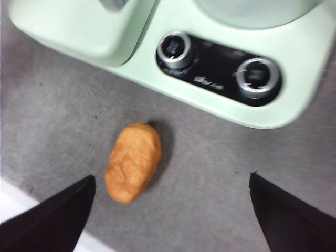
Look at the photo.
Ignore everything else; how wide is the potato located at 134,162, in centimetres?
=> 5.6
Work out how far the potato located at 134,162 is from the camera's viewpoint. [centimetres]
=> 26.4
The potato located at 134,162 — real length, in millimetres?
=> 93
